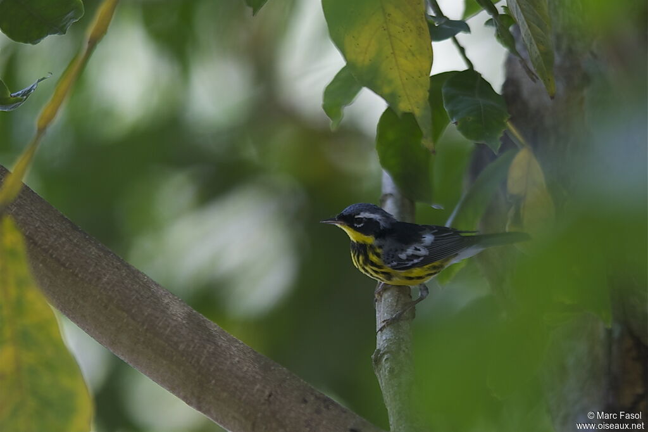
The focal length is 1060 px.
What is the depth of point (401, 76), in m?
0.409
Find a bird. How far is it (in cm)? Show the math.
Position in the image: (407, 249)
Edge pixels: (322, 222), (528, 239)
Apparent size = √((528 - 322)² + (239 - 222)²) = 207 px
Physical size ≈ 14.0 cm
Depth = focal length × physical size / apparent size = 1060 × 14.0 / 207 = 71.7 cm
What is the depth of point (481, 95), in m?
0.487
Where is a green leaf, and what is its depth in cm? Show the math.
Position in the image: (404, 154)
Edge pixels: (386, 108), (423, 201)
Apparent size = √((423 - 386)² + (201 - 108)²) = 100 px
Physical size ≈ 5.1 cm
Depth = focal length × physical size / apparent size = 1060 × 5.1 / 100 = 54.1 cm
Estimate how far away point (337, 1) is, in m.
0.397
